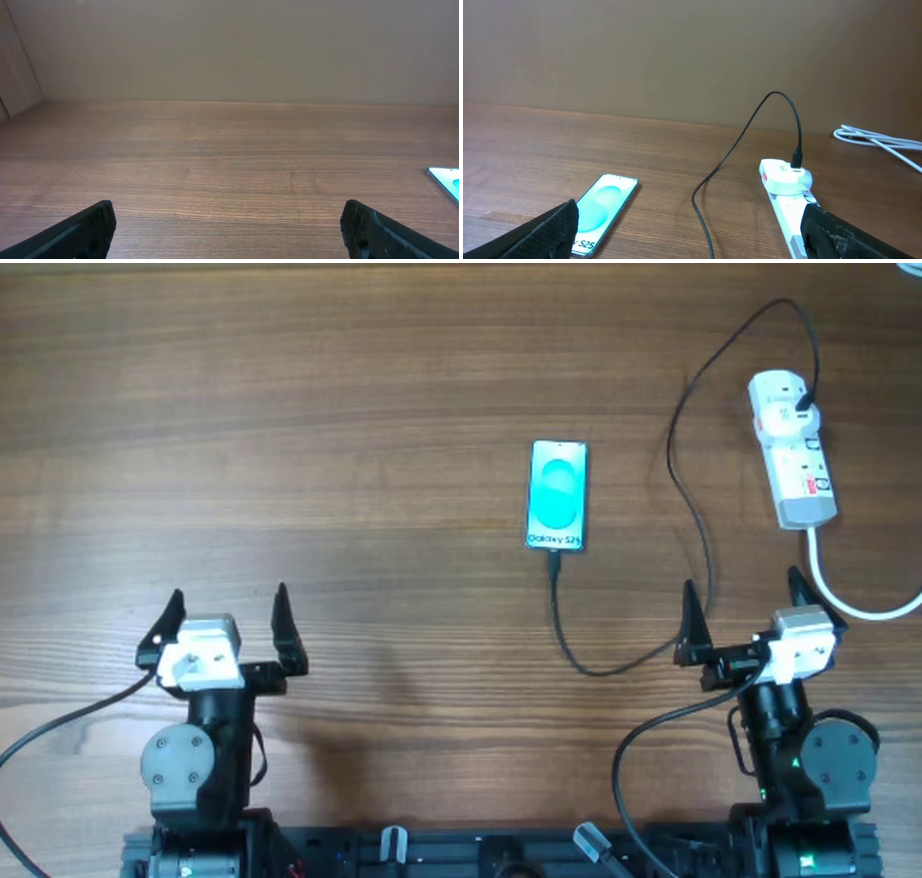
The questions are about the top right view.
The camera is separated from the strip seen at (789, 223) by 0.307 m.
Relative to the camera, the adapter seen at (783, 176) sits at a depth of 0.349 m.
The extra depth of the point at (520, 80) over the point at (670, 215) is 0.319 m.
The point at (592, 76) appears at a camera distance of 0.629 m.
